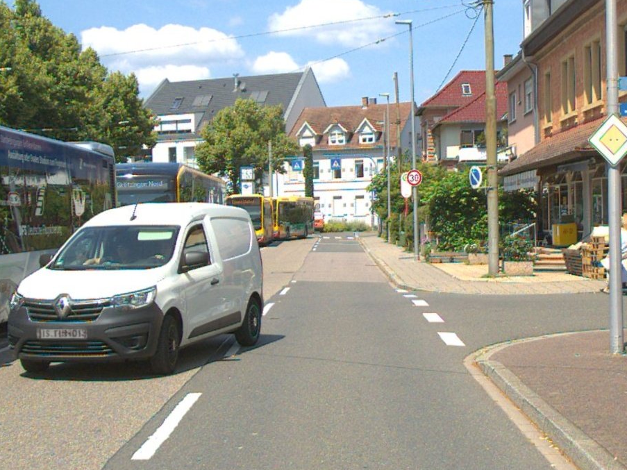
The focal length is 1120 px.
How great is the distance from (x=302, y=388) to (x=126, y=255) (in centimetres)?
418

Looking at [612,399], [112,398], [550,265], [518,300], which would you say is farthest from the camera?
[550,265]

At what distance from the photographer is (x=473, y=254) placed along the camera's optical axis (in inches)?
1505

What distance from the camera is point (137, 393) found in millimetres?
10607

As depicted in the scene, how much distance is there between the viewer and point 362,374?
12.0 meters

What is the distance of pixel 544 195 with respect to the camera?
3993 cm

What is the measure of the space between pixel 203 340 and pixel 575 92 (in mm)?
23018

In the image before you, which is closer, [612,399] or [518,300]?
[612,399]

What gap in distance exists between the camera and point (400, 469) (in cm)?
728

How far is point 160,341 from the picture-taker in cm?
1186

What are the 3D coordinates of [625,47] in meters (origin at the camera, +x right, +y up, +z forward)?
(8.42, 4.81, 29.81)

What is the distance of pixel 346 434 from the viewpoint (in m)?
8.46

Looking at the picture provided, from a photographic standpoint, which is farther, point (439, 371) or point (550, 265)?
point (550, 265)

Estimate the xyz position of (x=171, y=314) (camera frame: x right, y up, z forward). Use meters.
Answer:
(-1.50, -0.80, 11.97)

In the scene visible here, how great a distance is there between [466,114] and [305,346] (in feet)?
197

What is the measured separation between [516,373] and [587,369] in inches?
28.2

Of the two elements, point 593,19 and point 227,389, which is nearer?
point 227,389

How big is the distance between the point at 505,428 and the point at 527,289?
1755 centimetres

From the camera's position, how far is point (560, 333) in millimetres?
16732

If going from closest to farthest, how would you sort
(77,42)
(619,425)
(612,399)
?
(619,425)
(612,399)
(77,42)

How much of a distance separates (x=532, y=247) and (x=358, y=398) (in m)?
26.4

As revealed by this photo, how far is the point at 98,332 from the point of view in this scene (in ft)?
38.5

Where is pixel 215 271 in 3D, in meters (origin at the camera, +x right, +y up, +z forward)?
(-1.16, -0.41, 13.40)
